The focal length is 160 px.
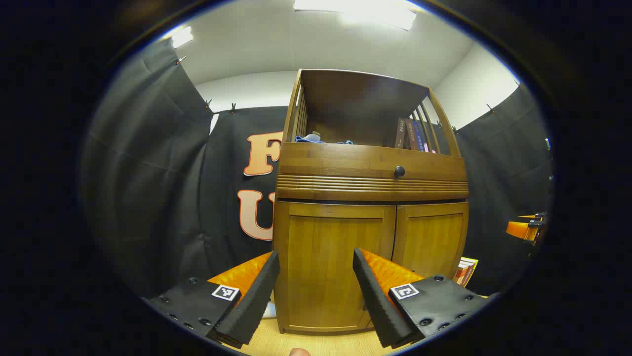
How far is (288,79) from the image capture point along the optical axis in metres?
1.50

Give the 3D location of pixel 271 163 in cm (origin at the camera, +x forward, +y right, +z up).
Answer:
(83.7, -24.3, 10.0)

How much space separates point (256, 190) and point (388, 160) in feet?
2.21

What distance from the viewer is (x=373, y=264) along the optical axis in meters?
0.11

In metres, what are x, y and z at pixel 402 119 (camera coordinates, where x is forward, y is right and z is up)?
(0.598, 0.399, 0.312)

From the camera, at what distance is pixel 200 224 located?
0.71m

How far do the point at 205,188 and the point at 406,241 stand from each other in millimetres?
1012

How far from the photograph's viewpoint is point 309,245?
0.31m

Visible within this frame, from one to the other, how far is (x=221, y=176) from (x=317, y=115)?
27.89 inches

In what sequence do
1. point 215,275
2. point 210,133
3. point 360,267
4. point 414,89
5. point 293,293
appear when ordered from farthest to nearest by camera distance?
point 210,133, point 215,275, point 414,89, point 293,293, point 360,267

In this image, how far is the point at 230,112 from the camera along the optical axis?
3.400 ft

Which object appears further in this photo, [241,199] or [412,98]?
[241,199]

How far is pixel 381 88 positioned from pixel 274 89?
1.34m

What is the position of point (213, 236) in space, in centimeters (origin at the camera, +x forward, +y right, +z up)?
(73.8, -60.9, -37.8)

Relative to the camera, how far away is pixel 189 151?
717 mm

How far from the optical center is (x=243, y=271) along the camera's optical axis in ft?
0.31

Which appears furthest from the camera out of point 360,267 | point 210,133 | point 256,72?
point 256,72

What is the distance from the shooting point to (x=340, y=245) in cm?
31.0

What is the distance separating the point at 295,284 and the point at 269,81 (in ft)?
6.87

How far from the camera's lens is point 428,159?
0.35 meters

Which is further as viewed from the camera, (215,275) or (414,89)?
(215,275)

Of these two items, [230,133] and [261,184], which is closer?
[261,184]

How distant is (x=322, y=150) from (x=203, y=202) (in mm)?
819
